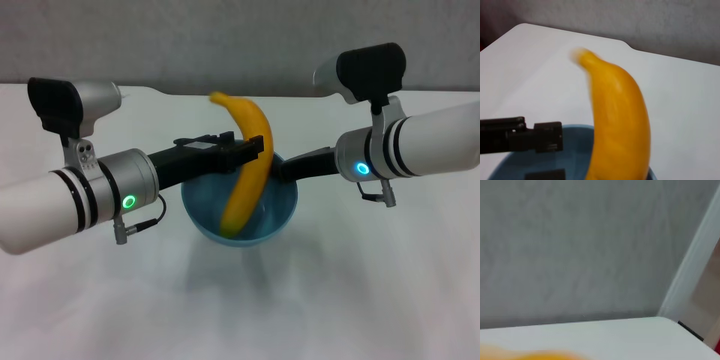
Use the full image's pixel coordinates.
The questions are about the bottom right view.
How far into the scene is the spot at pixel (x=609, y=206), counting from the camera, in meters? roughly 0.626 m
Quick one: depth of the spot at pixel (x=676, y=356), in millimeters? roughly 711 mm
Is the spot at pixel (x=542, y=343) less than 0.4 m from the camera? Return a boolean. false
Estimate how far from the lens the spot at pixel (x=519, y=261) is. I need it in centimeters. roughly 58.2 cm
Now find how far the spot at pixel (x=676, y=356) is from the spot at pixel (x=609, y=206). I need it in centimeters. roughly 21.8 cm
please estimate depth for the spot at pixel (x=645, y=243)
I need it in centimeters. roughly 71.3 cm
